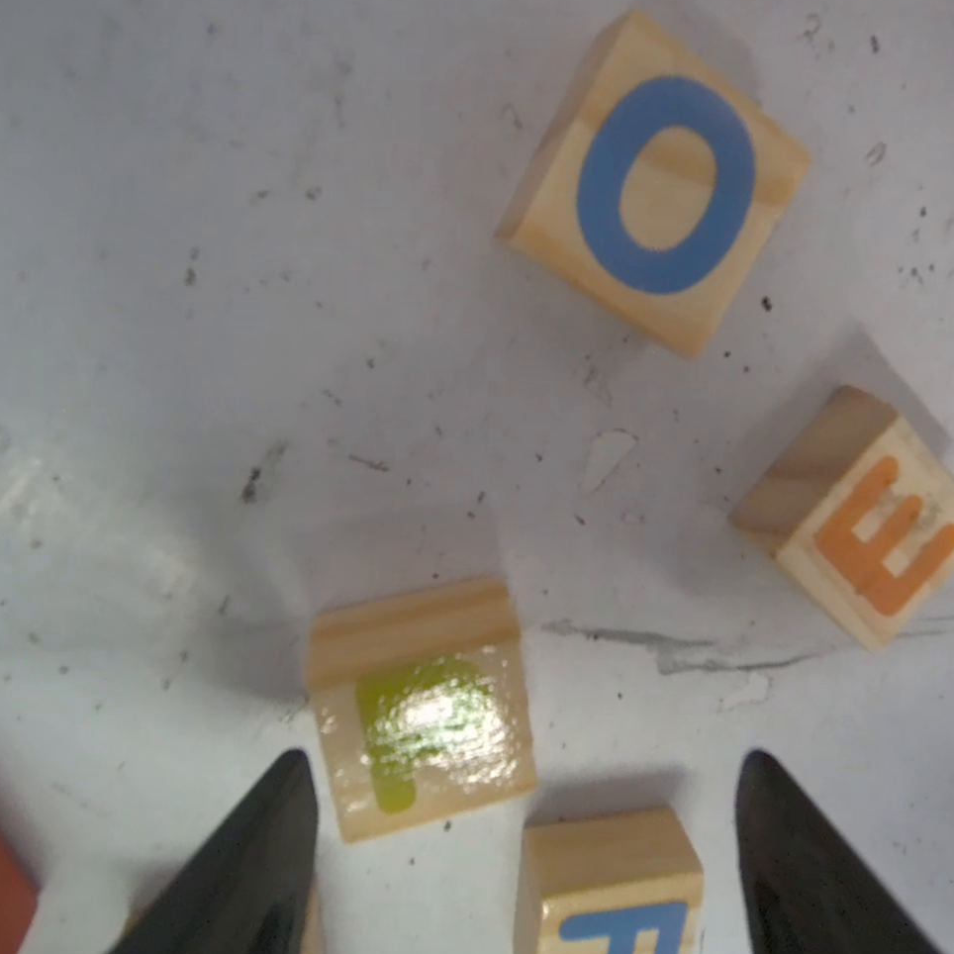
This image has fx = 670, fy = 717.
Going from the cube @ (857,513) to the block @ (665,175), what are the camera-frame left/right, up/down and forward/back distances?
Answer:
3.4 centimetres left, then 4.2 centimetres up, then 2.2 centimetres back
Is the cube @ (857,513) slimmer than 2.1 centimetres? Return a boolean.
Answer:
false
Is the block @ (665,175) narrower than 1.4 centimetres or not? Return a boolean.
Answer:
false
